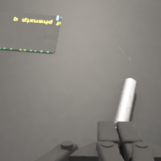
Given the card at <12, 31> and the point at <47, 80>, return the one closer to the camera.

the point at <47, 80>

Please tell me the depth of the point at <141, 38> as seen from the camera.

22.4 centimeters

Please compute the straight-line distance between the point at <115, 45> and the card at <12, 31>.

9.7 centimeters

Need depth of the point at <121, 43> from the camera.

21.8 centimeters

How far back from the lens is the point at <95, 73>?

19.3 centimeters

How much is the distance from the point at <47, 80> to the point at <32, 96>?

1.8 centimeters

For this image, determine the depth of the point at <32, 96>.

17.6 centimeters

